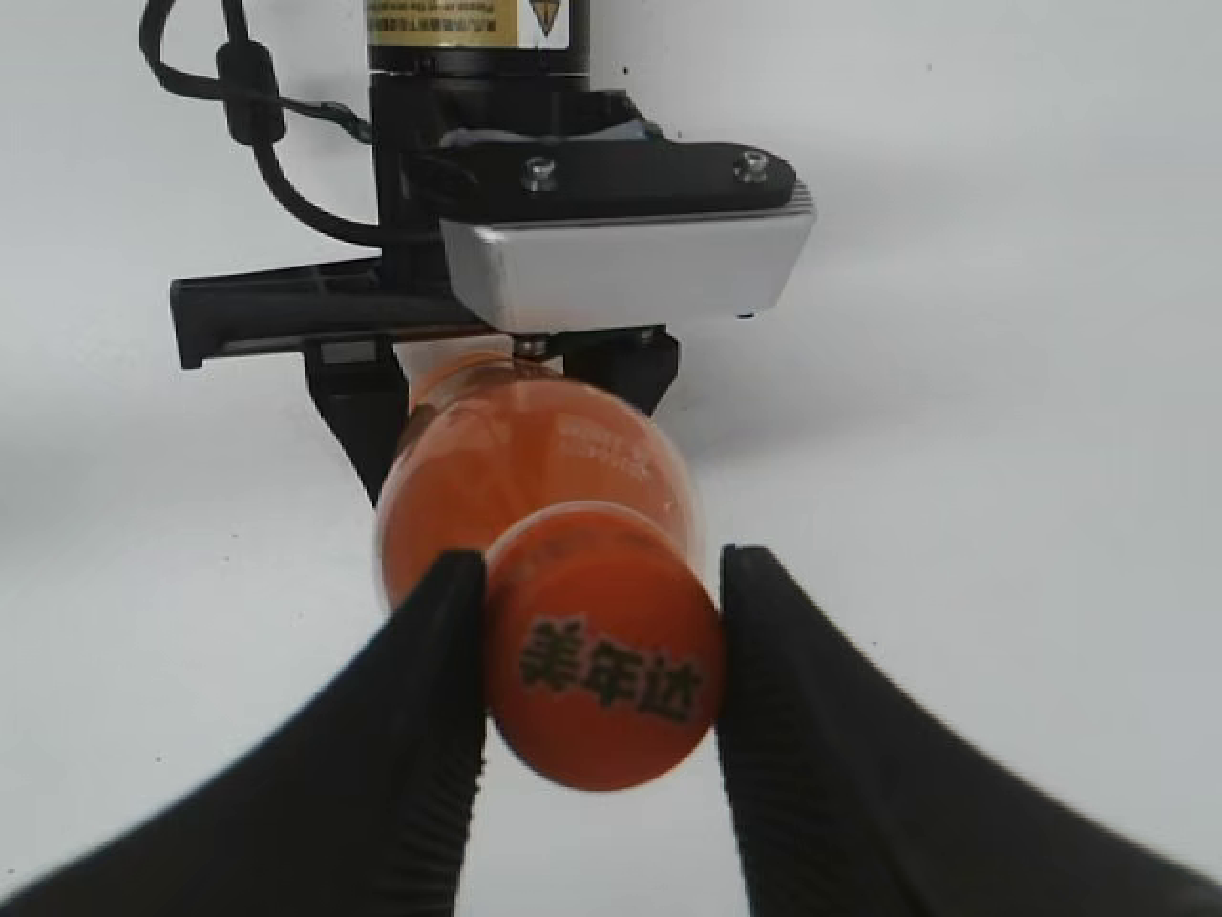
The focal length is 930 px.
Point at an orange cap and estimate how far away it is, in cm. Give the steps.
Position in the image: (604, 644)
Edge pixels: (605, 505), (605, 789)
Size in pixels = 789 - 505 = 284 px
Physical size ~ 3.4 cm
Depth = focal length * physical size / size in pixels = 930 * 3.4 / 284 = 11.1 cm
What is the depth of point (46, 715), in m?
0.322
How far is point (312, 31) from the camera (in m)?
0.316
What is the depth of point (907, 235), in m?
0.366
